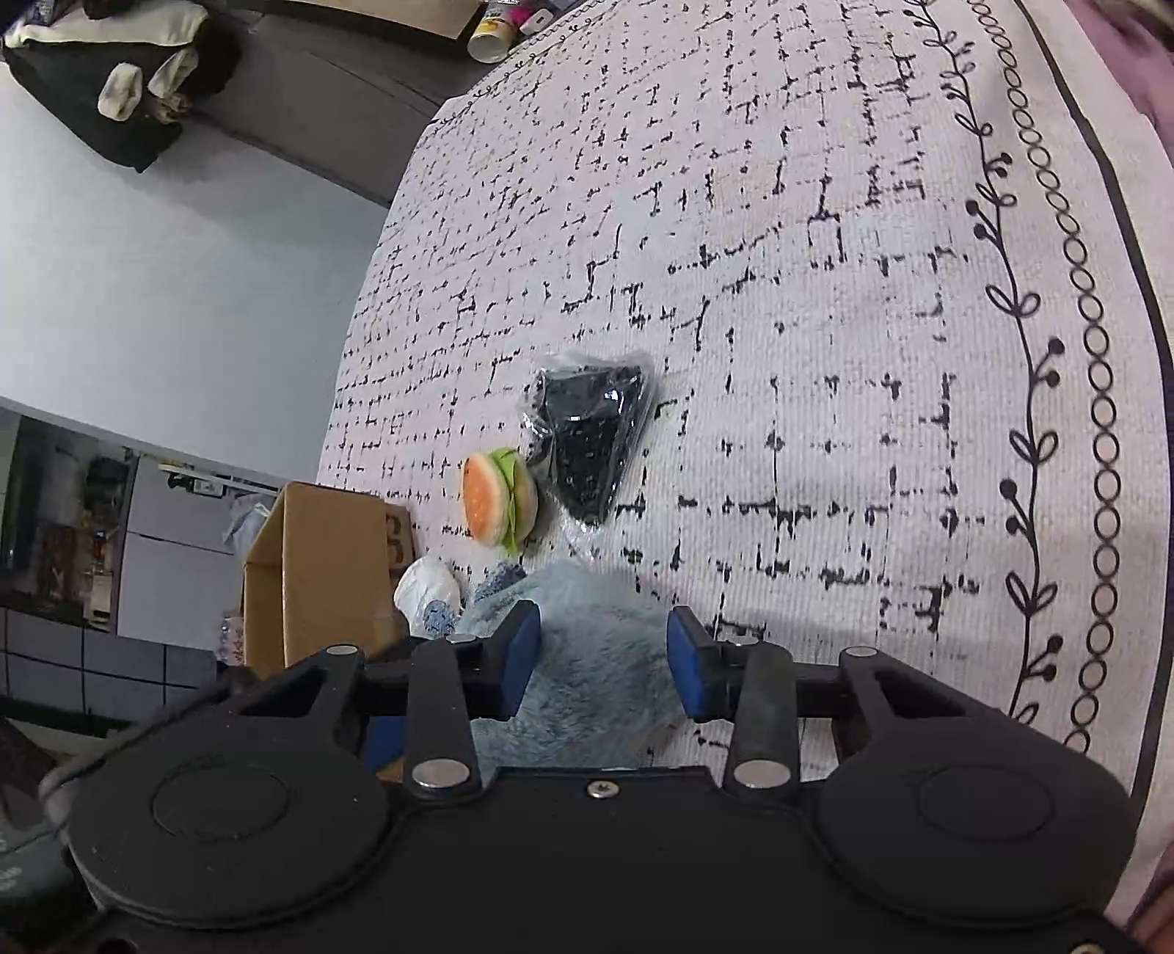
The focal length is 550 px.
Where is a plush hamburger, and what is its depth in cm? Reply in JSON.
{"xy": [499, 494], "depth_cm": 25.0}
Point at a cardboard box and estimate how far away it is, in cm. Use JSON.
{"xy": [328, 561], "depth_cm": 31.9}
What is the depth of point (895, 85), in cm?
16.7
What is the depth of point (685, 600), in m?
0.204
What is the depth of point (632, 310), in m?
0.257
